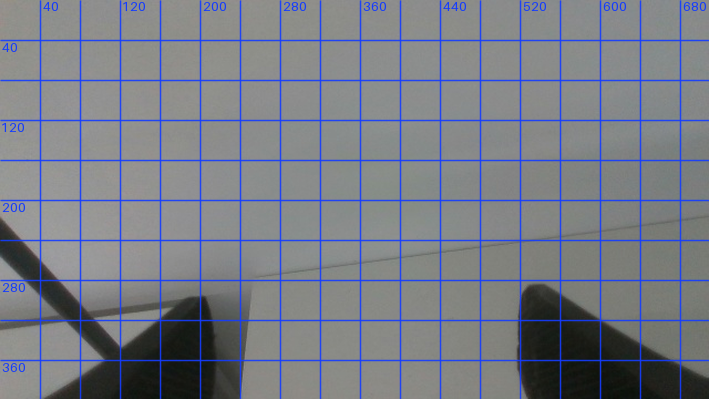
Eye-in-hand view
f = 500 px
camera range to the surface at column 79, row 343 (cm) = 77.9
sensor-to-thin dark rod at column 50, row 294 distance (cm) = 46.1
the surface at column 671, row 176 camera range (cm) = 68.4
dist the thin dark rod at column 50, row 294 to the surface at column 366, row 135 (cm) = 36.5
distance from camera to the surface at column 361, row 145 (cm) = 61.7
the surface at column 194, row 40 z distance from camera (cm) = 50.8
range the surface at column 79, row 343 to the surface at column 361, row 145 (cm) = 54.5
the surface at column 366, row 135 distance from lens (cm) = 60.6
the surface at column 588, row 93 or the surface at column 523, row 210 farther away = surface at column 523, row 210
